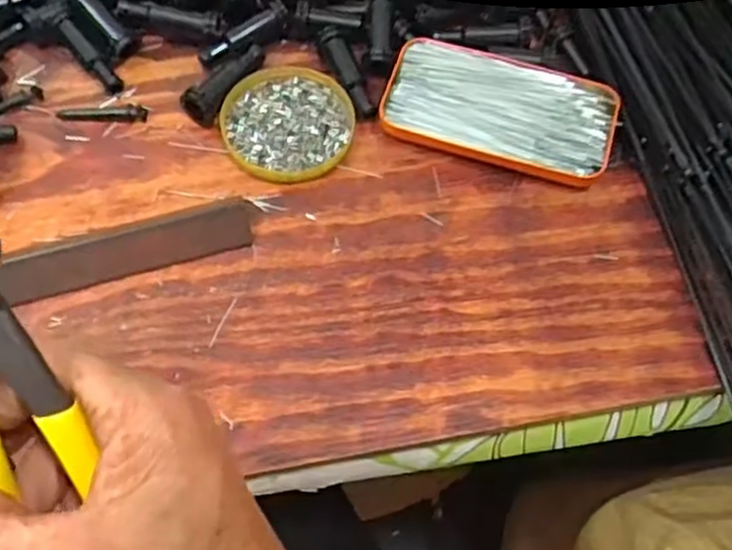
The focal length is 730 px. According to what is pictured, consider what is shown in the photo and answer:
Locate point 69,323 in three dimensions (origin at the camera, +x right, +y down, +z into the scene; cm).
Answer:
(-16.9, 2.8, 41.2)

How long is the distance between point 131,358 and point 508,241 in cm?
23.1

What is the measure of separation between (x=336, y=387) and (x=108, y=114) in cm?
23.9

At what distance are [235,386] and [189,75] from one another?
226mm

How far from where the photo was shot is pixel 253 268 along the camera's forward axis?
1.408ft

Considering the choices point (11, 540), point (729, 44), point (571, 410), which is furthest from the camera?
point (729, 44)

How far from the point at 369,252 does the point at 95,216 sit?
0.552 ft

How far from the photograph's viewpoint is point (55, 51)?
0.50 metres

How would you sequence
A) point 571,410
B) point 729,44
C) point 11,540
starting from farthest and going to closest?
point 729,44 → point 571,410 → point 11,540

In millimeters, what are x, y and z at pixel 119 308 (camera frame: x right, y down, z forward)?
(-141, 19, 415)

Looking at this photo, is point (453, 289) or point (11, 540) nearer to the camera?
point (11, 540)

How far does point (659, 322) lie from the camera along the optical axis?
0.42 metres

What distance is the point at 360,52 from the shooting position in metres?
0.49

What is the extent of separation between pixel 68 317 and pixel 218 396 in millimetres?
101

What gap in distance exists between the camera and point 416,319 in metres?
0.42

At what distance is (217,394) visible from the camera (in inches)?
15.53

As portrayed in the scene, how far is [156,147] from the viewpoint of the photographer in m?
0.47

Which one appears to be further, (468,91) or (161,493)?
(468,91)

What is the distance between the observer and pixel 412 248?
443 mm

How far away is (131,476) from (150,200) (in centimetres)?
27.3

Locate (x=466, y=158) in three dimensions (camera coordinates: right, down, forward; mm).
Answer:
(65, -75, 471)

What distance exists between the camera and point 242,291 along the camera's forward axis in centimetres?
42.3
